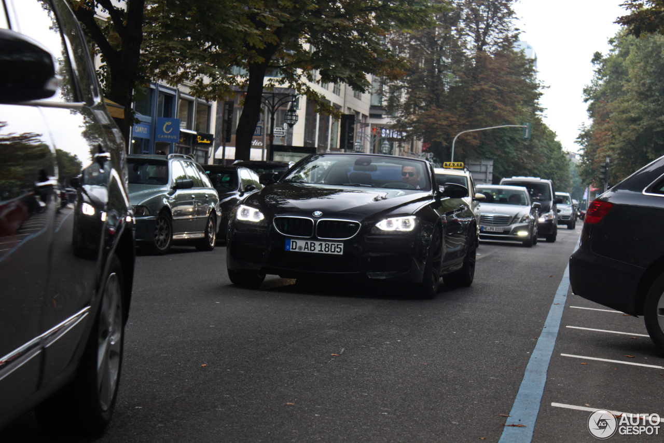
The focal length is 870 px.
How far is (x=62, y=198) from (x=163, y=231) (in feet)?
36.8

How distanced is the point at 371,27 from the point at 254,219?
18.3 metres

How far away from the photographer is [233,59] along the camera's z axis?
79.4 ft

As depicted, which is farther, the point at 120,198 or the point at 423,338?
the point at 423,338

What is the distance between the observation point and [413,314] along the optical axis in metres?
7.69

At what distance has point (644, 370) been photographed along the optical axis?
577cm

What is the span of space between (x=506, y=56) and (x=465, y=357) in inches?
2148

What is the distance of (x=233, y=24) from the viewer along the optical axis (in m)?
17.7

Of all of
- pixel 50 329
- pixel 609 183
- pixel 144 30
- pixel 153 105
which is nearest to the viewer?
pixel 50 329

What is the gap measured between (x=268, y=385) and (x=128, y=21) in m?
13.3

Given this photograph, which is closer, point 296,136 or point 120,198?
point 120,198

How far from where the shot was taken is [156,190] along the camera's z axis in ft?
44.7

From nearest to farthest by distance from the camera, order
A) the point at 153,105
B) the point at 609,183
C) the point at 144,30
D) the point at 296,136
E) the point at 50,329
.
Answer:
the point at 50,329 → the point at 144,30 → the point at 153,105 → the point at 296,136 → the point at 609,183

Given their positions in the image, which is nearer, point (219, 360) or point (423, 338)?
point (219, 360)

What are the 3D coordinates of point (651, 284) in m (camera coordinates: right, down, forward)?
(2.33, 0.46, 6.35)

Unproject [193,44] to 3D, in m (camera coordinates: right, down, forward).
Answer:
(-3.47, -4.44, 21.83)

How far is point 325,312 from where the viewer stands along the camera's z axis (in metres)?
7.46

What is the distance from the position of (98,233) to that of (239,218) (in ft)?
17.8

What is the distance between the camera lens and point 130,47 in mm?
16656

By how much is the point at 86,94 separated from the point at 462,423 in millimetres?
2255

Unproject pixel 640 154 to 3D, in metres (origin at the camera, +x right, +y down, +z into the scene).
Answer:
(19.31, -4.18, 54.38)

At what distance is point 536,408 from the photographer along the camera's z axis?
4.44 metres

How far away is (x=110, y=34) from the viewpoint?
22.9 meters
